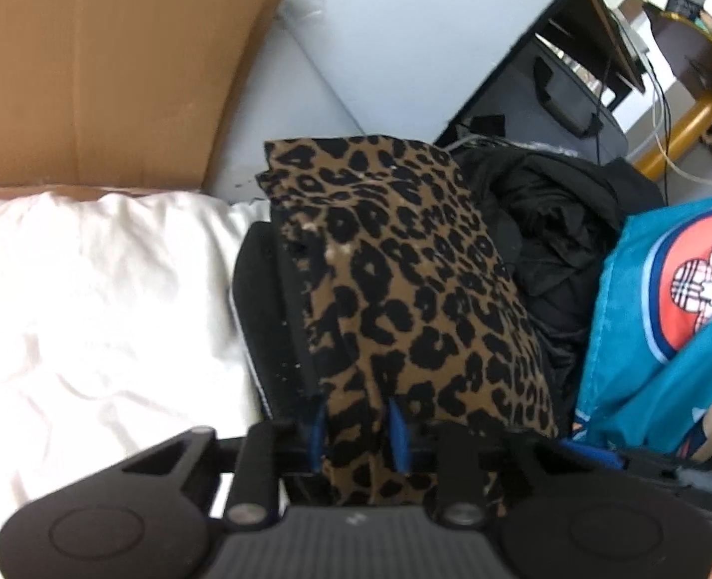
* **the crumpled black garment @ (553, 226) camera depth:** 32.2 cm
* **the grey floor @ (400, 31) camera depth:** 22.2 cm
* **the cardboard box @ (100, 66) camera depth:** 15.2 cm
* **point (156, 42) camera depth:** 15.4 cm
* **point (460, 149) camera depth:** 38.4 cm
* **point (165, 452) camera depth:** 7.7 cm
